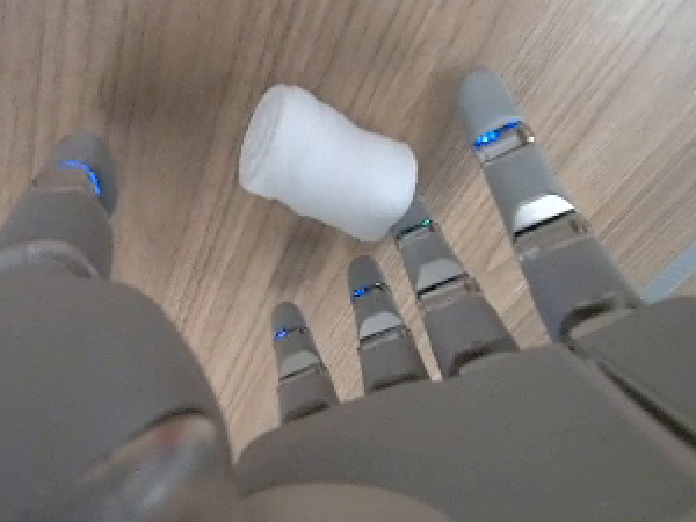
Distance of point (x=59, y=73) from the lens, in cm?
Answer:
Close to 14.5 cm.
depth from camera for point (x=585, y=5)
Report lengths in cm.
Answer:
Somewhere near 18.0 cm.
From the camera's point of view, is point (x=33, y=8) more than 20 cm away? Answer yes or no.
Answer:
no
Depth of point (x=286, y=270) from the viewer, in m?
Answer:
Looks like 0.226 m.
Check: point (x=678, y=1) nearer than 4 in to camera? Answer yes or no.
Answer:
no
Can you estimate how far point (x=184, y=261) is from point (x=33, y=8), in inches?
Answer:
Just about 4.0 in.
